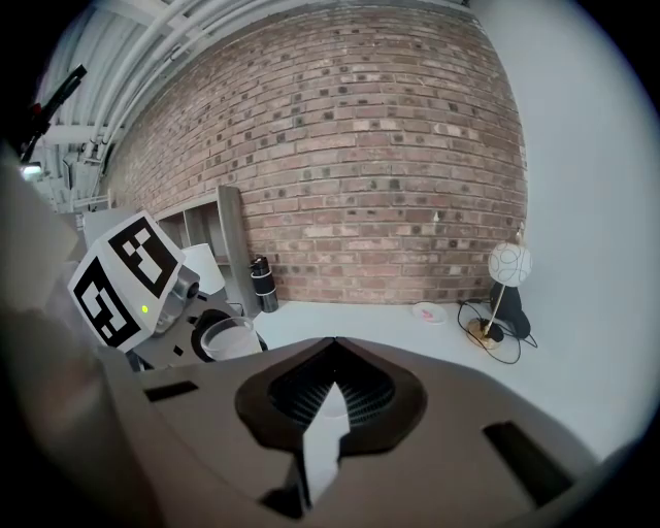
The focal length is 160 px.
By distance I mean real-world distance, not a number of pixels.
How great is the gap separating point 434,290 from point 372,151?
2.088 ft

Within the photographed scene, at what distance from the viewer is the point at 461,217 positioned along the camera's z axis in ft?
1.696

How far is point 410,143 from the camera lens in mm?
463

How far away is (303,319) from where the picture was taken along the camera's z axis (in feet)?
2.069

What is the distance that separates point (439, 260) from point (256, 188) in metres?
0.848

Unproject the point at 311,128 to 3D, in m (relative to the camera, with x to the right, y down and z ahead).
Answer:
(-0.090, -0.523, 0.494)

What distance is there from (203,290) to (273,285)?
0.926ft

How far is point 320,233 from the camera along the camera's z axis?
0.632m

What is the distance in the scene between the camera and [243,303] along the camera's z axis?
25.61 inches

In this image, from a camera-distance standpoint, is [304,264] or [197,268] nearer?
[197,268]

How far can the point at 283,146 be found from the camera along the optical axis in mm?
533

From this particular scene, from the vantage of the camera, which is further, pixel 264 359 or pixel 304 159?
pixel 304 159

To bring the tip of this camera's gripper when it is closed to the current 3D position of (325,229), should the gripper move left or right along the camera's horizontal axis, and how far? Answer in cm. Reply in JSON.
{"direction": "left", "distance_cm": 3.2}

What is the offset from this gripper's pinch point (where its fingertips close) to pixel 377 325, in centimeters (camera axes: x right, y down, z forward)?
(17.3, 18.9, 46.5)

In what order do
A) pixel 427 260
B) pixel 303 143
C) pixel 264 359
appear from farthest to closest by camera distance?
pixel 427 260 > pixel 303 143 > pixel 264 359

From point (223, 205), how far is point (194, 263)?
0.832 ft

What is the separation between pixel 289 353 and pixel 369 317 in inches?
23.34

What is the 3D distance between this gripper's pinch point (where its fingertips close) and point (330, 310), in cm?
59.7

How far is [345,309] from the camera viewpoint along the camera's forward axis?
680 millimetres

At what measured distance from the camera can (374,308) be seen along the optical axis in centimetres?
67.3

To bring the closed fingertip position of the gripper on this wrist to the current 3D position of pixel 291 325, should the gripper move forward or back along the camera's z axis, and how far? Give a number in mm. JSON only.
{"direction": "forward", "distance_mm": 489}

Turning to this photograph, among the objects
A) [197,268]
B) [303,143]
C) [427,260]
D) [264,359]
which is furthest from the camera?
[427,260]

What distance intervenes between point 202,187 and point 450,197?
3.840 feet

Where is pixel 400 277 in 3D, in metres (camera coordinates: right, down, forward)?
(0.282, 0.064, 0.643)

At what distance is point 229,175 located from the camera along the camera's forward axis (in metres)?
0.601

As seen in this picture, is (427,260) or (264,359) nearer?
(264,359)

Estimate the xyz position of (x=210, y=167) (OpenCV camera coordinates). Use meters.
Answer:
(-0.630, -0.485, 0.597)
